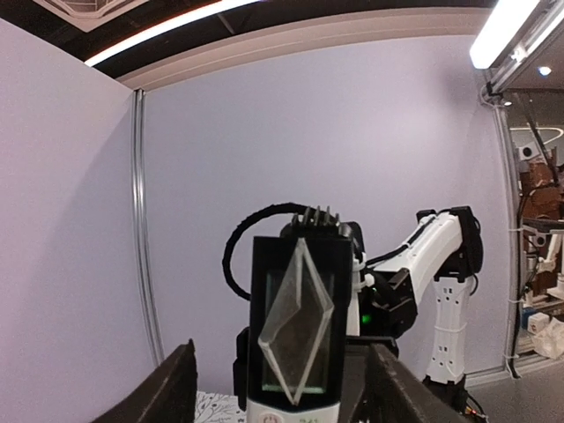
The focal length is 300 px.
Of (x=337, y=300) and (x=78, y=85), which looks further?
(x=78, y=85)

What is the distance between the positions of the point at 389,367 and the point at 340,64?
78.5 cm

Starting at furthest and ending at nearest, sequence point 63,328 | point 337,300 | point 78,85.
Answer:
point 78,85 → point 63,328 → point 337,300

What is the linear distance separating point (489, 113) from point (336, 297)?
0.797 metres

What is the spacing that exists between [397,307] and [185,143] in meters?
0.741

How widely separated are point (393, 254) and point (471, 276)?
7.22 inches

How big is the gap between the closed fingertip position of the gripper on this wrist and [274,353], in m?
0.019

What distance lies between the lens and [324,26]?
2176mm

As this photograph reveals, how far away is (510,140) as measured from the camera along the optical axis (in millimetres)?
582

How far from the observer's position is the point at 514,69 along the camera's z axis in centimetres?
42.9

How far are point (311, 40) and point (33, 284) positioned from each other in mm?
2444

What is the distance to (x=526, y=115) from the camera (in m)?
0.525

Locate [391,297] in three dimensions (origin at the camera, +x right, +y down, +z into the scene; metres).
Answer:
(0.108, 0.087, 0.268)

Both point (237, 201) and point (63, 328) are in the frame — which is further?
point (237, 201)

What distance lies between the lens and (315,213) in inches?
5.90

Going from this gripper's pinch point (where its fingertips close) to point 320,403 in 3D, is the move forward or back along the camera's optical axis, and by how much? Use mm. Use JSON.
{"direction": "back", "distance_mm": 18}

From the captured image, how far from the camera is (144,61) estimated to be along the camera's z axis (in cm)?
258.3

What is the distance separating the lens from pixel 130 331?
2.430 feet

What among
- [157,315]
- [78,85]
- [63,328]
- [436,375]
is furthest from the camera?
[157,315]

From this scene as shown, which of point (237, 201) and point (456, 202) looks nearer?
point (456, 202)

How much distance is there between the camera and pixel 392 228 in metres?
0.679

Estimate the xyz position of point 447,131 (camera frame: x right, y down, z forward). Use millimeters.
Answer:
(415, -188, 650)

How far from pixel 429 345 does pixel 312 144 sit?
23.35 inches

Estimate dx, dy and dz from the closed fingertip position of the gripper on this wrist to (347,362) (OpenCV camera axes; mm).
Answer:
(36, 32, 51)

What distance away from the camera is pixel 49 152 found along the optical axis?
54.8cm

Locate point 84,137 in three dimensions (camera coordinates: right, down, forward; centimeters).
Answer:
(-50.8, -18.1, 65.6)

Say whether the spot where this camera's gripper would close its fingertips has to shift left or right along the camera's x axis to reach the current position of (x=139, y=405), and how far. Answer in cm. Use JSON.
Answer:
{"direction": "left", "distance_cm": 3.8}
